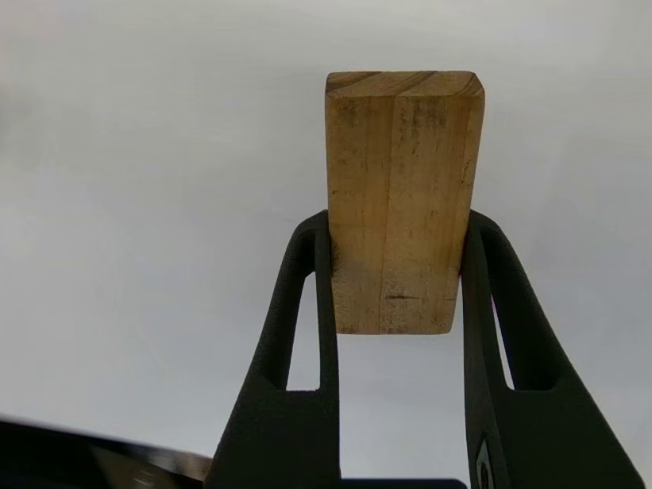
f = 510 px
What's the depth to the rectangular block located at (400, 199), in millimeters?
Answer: Maybe 117 mm.
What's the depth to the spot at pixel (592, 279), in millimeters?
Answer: Maybe 269 mm.
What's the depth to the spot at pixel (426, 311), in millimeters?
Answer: Maybe 136 mm.
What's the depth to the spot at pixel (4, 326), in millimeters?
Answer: Maybe 304 mm.
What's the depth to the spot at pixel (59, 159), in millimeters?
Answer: Maybe 264 mm.
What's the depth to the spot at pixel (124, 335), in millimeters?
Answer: Maybe 300 mm.
